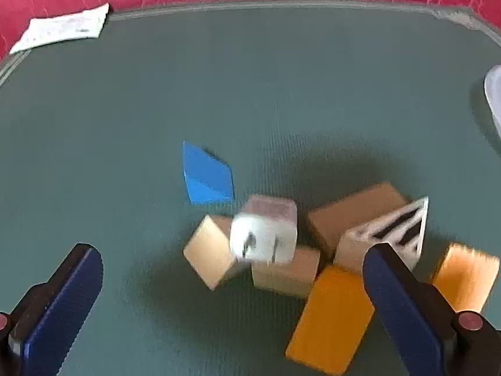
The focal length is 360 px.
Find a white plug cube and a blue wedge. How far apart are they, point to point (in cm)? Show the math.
White plug cube: at (265, 230), depth ~ 15.6 cm
Blue wedge: at (207, 174), depth ~ 21.7 cm
Offset across the image ~ 3.6 cm
Depth offset = 21.7 - 15.6 = 6.1 cm
Straight-line distance = sqrt(offset across the image**2 + depth offset**2) = sqrt(3.6**2 + 6.1**2) = 7.1 cm
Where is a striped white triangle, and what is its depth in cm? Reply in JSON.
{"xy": [396, 233], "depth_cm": 15.9}
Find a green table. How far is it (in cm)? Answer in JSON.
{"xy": [174, 86], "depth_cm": 33.4}
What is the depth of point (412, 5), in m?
0.516
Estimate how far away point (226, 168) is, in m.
0.237
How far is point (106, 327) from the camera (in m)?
0.157
